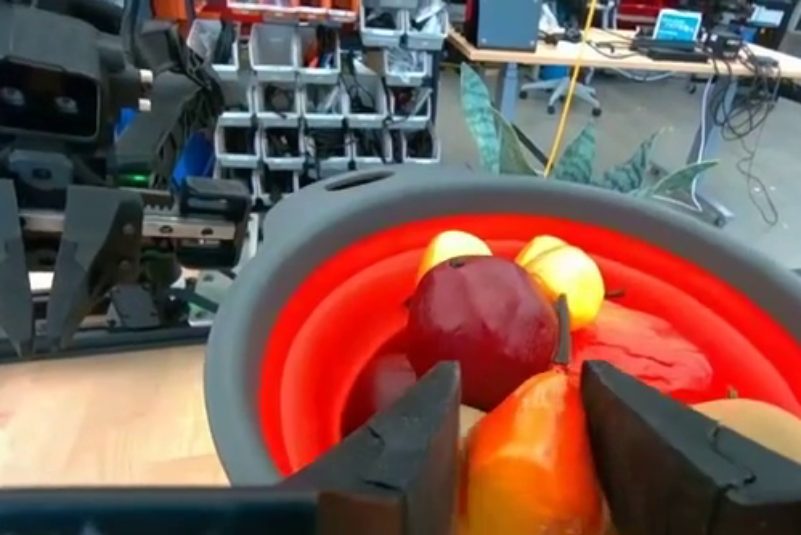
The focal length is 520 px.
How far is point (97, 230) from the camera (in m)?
0.23
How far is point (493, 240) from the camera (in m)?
0.23
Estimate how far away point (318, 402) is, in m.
0.16
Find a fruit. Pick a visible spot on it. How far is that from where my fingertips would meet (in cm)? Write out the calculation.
Where the fingertips would meet: at (519, 379), depth: about 10.9 cm
Fruit: at (483, 323), depth: about 14.2 cm
Ahead = object depth - fingertip depth = 14.2 - 10.9 = 3.3 cm
Right of the fingertips: about -0.7 cm
Down from the fingertips: about -1.0 cm
Total distance = sqrt(ahead^2 + right^2 + down^2) = sqrt(3.3^2 + (-0.7)^2 + (-1.0)^2) = 3.5 cm
